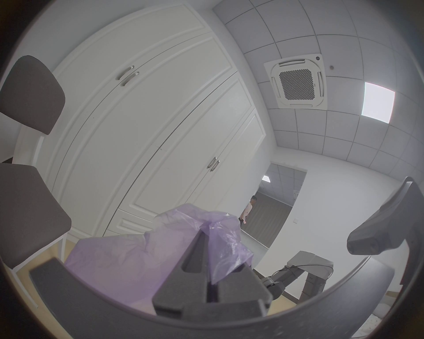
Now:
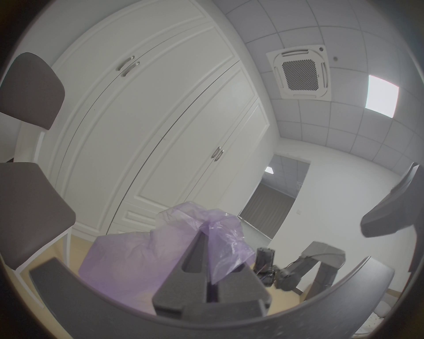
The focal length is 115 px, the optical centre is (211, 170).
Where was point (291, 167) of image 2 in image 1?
[287, 175]
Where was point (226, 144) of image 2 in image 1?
[222, 154]
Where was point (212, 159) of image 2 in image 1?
[208, 169]
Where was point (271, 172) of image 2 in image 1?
[268, 181]
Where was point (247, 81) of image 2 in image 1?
[244, 92]
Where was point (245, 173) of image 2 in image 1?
[242, 182]
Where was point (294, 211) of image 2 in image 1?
[291, 220]
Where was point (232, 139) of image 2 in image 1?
[228, 149]
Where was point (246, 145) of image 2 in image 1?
[242, 155]
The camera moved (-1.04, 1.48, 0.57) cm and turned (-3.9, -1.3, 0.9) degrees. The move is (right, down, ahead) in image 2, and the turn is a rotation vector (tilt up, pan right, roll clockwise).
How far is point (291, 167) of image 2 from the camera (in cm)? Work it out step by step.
Match in image 1: (287, 175)
Lens distortion: too large to triangulate
Estimated depth ≈ 365.2 cm
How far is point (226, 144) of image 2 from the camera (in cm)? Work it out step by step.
Match in image 1: (222, 154)
Lens distortion: small
Corrected for the turn = (222, 154) rotated by (3.9, 1.3, -0.9) degrees = (224, 146)
Parallax in x = 224 - 226 = -2 px, too small to triangulate
Estimated depth ≈ 91.0 cm
